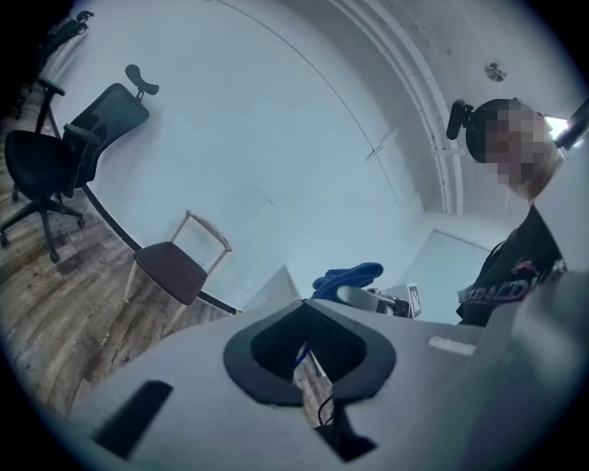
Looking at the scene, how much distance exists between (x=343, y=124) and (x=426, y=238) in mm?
1812

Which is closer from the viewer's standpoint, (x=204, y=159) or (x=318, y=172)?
(x=204, y=159)

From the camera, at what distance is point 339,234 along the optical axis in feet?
4.434

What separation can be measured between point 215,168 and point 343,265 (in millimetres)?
1504

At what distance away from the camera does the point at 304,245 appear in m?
1.279

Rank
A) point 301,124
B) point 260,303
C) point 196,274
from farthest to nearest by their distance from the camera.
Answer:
point 260,303
point 301,124
point 196,274

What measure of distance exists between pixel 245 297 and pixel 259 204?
34.83 inches

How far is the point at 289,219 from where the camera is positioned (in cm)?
116.6

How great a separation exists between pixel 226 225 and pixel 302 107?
113.4 centimetres

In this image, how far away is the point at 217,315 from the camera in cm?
113.5

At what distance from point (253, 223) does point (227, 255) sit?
0.347 metres

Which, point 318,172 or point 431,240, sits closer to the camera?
point 318,172

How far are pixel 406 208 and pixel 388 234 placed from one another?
1.551 ft

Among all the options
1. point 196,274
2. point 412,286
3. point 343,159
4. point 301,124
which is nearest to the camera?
point 412,286

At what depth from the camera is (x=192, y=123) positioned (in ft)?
2.394

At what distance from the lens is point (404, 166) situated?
1.371 m

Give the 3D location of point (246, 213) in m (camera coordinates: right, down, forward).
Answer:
(-0.368, -0.173, 1.053)

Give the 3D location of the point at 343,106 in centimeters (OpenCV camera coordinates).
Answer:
(44.5, -119.6, 97.7)

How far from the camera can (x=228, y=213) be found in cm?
101.3

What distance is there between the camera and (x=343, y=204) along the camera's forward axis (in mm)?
1268

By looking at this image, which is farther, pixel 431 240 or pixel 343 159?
pixel 431 240

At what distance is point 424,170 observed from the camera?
1504 mm

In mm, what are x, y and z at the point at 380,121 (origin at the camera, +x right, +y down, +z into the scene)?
(918, -1240, 1113)
